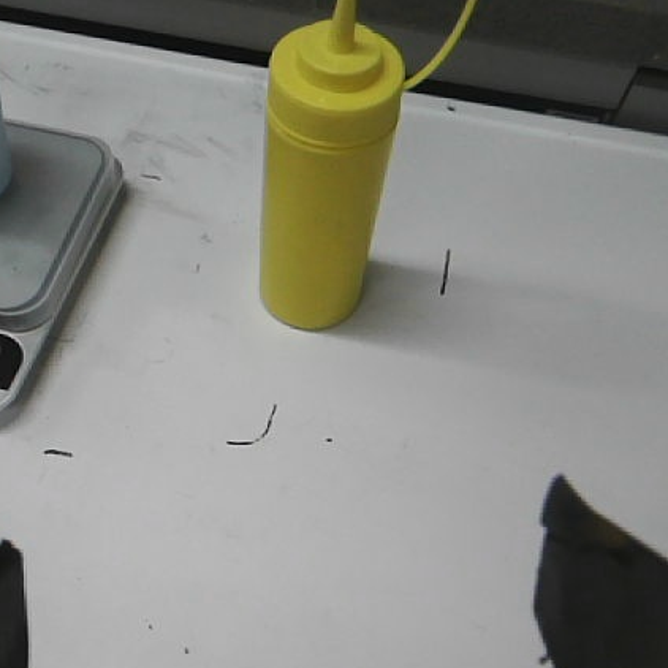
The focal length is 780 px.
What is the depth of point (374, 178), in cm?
37.6
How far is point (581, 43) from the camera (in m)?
0.529
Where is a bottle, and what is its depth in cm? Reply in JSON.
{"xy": [336, 78], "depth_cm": 33.5}
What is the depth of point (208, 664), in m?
0.369
